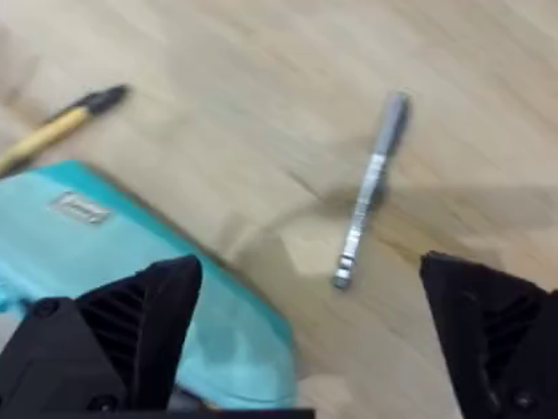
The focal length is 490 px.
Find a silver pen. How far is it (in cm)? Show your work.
Location: (371, 189)
Edges: (340, 287), (402, 92)
Span in the image = √((402 - 340)² + (287 - 92)²) = 205 px
Actual span ≈ 14.3 cm
Depth = focal length · actual span / span in the image = 490 · 14.3 / 205 = 34.2 cm
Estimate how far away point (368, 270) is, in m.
0.351
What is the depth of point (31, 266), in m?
0.267
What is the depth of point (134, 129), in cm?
35.6
